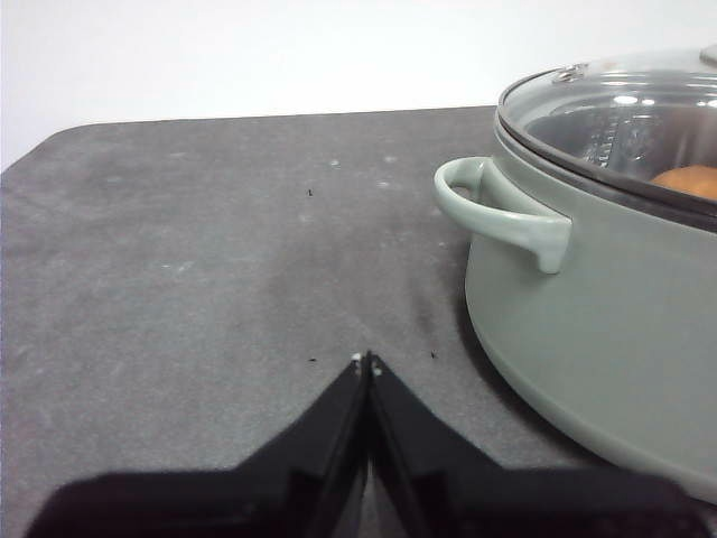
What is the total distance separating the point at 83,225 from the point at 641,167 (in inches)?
17.73

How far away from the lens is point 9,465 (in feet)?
0.820

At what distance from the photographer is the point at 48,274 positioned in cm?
39.3

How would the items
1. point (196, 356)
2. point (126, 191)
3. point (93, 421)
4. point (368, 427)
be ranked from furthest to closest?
1. point (126, 191)
2. point (196, 356)
3. point (93, 421)
4. point (368, 427)

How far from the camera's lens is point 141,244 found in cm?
42.8

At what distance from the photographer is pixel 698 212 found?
160 millimetres

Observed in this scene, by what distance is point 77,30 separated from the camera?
662mm

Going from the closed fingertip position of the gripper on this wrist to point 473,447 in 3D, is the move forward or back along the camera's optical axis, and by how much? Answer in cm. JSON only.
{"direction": "back", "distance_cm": 4.7}

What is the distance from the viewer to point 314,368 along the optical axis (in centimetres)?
30.2

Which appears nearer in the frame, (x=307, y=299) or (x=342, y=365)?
(x=342, y=365)

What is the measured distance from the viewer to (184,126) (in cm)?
70.6

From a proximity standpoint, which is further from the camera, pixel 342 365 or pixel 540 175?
pixel 342 365

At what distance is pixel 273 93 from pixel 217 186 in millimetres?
262

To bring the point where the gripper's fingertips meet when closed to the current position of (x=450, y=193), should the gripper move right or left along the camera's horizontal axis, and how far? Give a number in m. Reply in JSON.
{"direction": "right", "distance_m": 0.035}

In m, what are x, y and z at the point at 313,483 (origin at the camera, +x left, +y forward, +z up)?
(0.007, 0.067, -0.028)

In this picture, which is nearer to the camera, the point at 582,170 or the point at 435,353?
the point at 582,170

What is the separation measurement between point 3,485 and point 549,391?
0.259m

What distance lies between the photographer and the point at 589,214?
18.6 centimetres

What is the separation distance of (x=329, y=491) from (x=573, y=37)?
0.807 metres

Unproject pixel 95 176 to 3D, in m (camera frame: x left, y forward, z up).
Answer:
(0.296, 0.559, 0.102)

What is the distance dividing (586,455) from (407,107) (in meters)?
0.615

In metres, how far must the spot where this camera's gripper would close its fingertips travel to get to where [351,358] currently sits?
0.179

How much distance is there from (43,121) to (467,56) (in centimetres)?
60.4

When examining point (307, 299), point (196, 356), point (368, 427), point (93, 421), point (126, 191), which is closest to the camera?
point (368, 427)

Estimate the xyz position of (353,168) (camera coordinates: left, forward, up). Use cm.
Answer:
(1.5, 56.4, 11.2)

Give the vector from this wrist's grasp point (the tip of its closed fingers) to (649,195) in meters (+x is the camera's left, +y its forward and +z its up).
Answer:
(-0.094, 0.037, 0.051)

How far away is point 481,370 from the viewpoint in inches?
11.71
